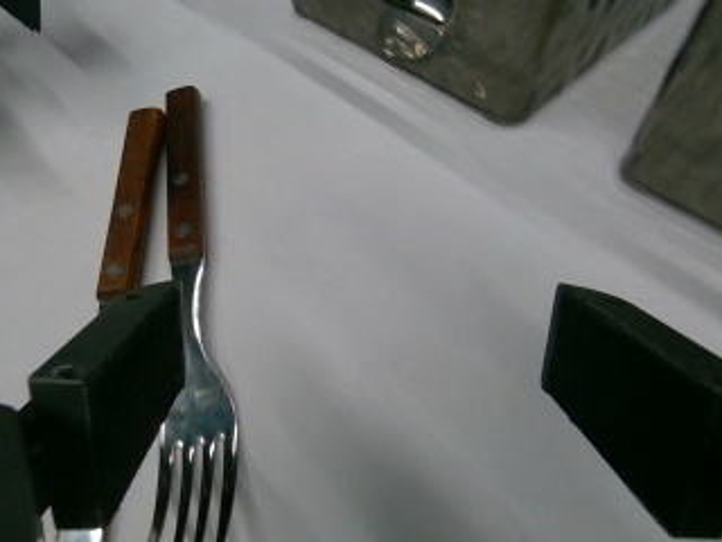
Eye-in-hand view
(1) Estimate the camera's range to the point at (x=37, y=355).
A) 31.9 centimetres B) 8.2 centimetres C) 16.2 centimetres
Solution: C)
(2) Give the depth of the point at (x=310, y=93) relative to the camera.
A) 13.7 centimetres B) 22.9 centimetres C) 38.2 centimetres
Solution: B)
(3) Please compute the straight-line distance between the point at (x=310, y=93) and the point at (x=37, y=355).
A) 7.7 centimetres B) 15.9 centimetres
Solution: B)
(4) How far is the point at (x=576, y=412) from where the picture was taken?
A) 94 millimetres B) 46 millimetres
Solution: A)
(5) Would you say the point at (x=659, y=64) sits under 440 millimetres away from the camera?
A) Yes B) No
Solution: A)
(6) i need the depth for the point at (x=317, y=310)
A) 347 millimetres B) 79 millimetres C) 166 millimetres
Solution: C)
